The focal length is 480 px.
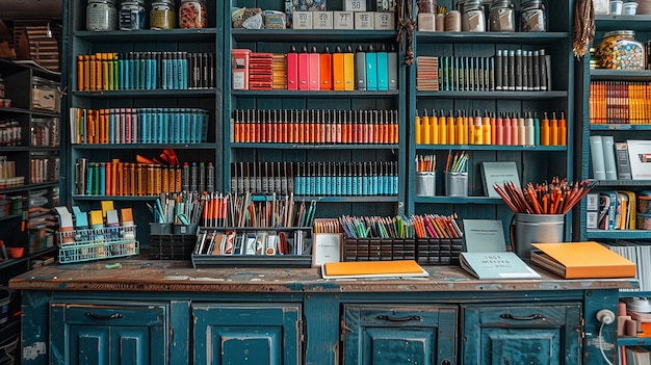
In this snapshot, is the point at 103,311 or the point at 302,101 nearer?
the point at 103,311

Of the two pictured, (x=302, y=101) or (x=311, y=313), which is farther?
(x=302, y=101)

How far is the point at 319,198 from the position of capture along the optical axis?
2705 mm

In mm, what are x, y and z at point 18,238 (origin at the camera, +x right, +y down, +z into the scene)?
(-2709, 495, 4254)

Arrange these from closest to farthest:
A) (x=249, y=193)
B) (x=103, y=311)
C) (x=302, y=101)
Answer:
(x=103, y=311) → (x=249, y=193) → (x=302, y=101)

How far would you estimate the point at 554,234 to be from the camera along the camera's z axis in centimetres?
230

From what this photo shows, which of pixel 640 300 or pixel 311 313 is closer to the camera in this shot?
pixel 311 313

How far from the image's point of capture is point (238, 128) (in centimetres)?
270

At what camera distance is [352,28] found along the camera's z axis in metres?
2.69

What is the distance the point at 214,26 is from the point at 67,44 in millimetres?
838

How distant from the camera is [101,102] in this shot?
298 cm

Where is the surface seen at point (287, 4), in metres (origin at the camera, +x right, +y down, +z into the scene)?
(-0.22, -1.04, 2.83)

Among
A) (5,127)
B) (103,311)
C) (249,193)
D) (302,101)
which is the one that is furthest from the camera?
(5,127)

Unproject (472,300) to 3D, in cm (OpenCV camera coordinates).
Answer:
(60, 48, 196)

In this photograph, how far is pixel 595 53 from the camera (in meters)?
2.77

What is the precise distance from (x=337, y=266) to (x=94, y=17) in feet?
6.46

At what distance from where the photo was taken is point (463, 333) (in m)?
1.95

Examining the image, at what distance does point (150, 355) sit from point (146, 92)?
1454 millimetres

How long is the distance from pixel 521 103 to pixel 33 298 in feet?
8.99

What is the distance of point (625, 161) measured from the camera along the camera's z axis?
2.72 meters

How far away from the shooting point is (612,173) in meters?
2.71

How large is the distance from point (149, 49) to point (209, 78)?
536 millimetres

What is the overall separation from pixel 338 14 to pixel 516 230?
4.91 feet
